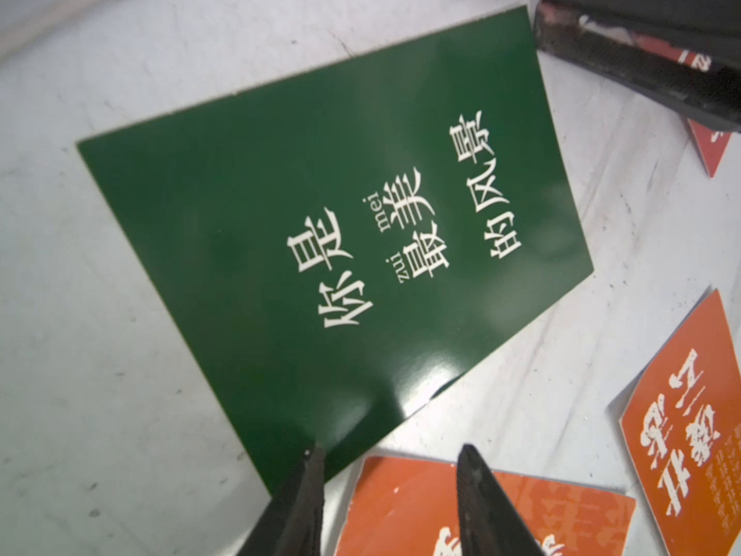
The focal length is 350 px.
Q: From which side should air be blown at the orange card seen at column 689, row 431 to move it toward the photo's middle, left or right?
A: right
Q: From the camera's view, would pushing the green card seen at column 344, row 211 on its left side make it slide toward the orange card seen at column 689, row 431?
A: yes
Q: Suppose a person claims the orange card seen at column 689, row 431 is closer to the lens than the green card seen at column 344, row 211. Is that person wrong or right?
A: wrong
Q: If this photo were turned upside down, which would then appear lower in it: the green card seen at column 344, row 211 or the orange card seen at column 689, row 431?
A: the green card
